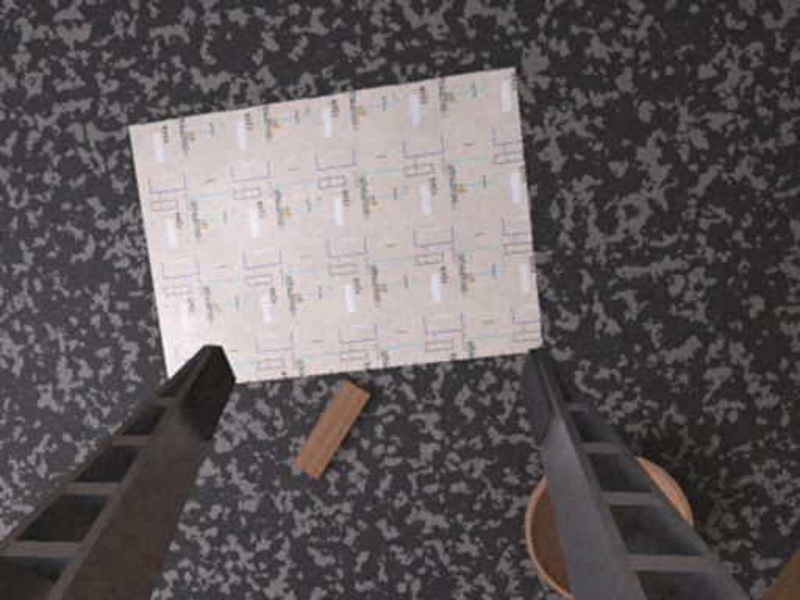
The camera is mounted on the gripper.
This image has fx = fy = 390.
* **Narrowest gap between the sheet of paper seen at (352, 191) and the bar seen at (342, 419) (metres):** 0.004m
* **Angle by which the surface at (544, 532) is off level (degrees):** 41 degrees
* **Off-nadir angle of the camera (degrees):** 5 degrees
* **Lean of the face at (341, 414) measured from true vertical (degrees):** 90 degrees
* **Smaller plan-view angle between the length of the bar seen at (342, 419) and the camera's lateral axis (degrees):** 58 degrees
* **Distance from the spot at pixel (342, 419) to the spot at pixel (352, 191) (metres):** 0.175m
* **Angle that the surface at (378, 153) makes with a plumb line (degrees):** 90 degrees
